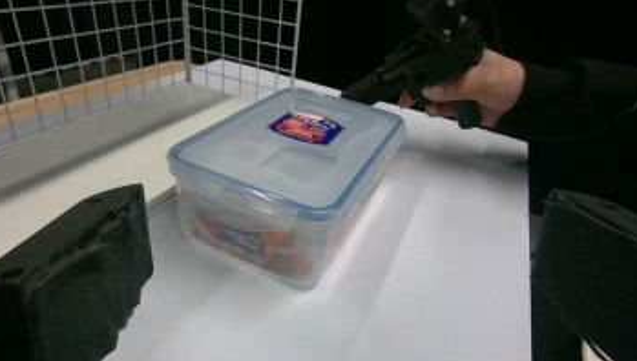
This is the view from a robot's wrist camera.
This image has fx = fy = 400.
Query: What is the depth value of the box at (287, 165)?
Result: 26.8 cm
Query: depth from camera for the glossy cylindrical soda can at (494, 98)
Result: I can't tell, because I don't see any glossy cylindrical soda can.
